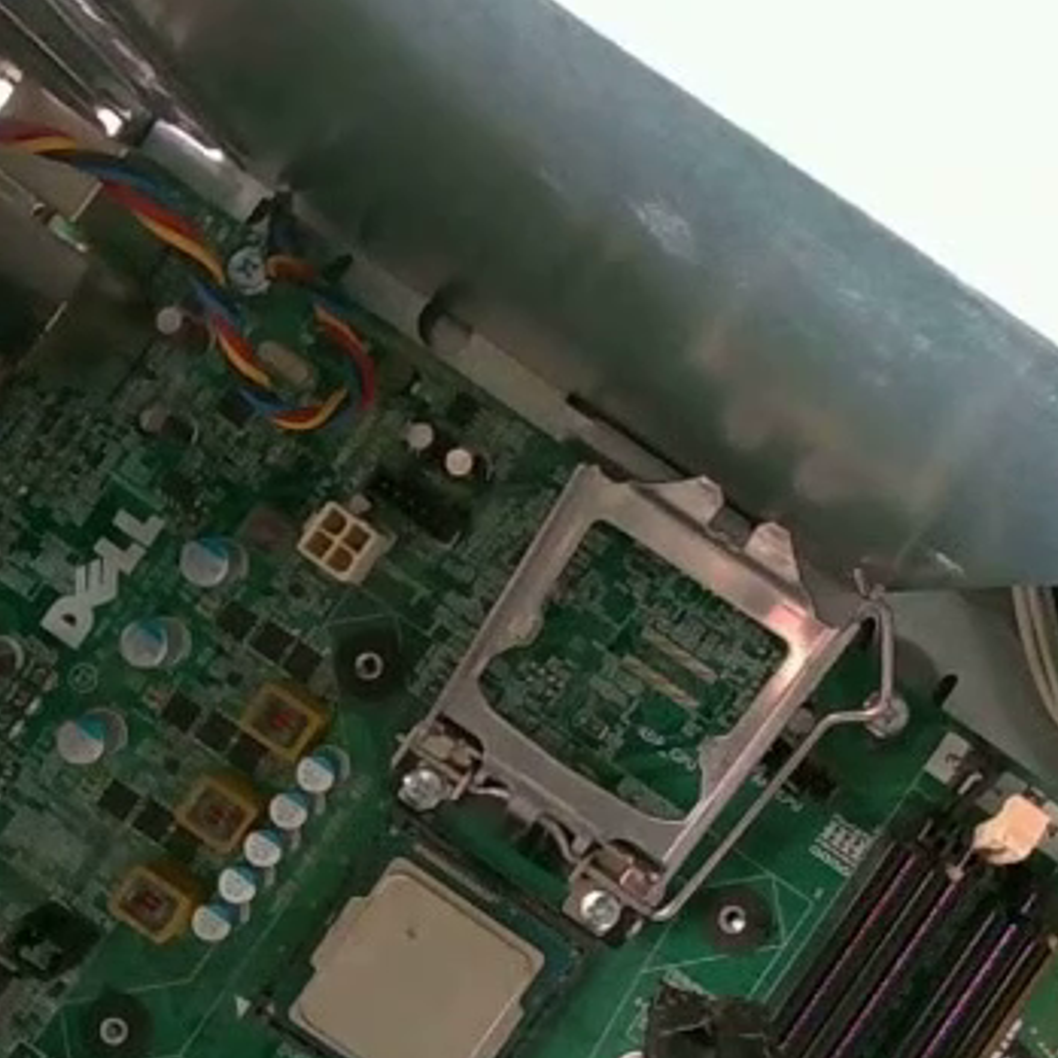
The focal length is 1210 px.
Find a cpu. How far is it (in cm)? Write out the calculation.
Location: (414, 983)
Edges: (332, 930), (500, 1046)
Size in the image = √((500 - 332)² + (1046 - 930)²) = 204 px
True size ≈ 3.4 cm
Depth = focal length × true size / size in the image = 1210 × 3.4 / 204 = 20.2 cm
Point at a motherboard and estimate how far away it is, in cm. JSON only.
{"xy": [129, 743], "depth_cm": 20.6}
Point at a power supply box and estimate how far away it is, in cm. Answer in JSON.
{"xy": [889, 165], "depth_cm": 6.6}
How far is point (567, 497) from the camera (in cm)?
18.8
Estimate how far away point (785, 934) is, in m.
0.207
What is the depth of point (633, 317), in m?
0.128
